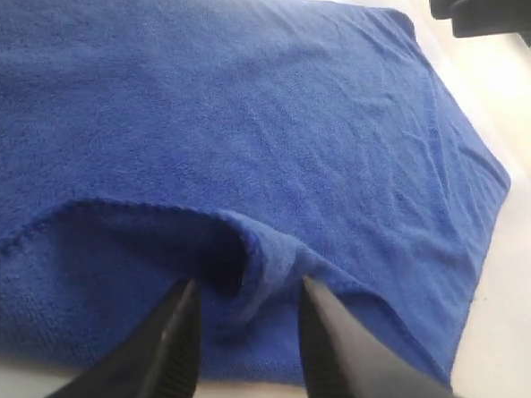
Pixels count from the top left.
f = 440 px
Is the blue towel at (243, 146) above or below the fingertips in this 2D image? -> above
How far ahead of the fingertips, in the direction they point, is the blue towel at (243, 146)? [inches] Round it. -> 5 in
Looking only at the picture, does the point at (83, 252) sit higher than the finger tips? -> yes
